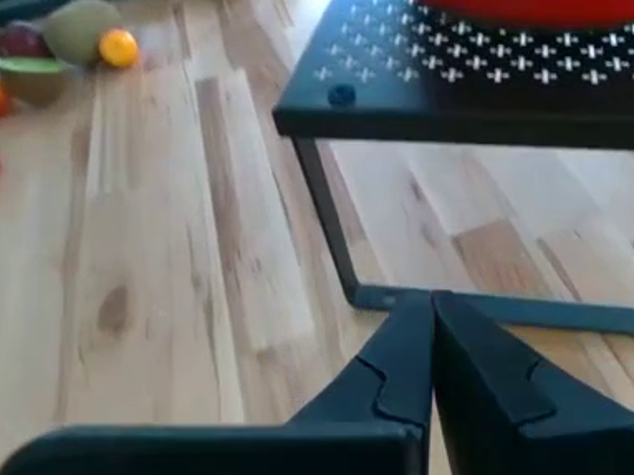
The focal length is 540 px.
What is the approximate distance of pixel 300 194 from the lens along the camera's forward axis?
35.7cm

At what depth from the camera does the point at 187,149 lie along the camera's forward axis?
41.5 cm

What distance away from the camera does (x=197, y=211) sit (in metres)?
0.368

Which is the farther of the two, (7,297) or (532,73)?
(7,297)

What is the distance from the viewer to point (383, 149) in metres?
0.368

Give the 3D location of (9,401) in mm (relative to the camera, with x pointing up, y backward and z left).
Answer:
(-85, -304, 159)

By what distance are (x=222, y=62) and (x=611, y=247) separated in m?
0.363

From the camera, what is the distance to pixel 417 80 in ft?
0.609

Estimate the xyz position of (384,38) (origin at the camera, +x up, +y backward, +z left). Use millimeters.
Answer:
(78, -207, -27)

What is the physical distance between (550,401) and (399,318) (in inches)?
1.28

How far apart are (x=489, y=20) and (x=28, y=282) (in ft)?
1.033

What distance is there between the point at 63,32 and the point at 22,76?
0.062 metres

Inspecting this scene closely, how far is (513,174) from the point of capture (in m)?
0.327

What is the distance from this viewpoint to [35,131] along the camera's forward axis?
47.2 centimetres

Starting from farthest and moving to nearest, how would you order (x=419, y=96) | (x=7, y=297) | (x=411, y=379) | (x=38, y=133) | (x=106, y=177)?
(x=38, y=133) > (x=106, y=177) > (x=7, y=297) > (x=419, y=96) > (x=411, y=379)

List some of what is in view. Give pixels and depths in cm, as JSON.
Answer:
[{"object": "stand", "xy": [429, 358], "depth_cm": 7.4}, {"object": "group", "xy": [43, 60], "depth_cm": 50.1}]

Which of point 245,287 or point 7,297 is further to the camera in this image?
point 7,297

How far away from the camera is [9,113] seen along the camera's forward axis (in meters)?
0.500
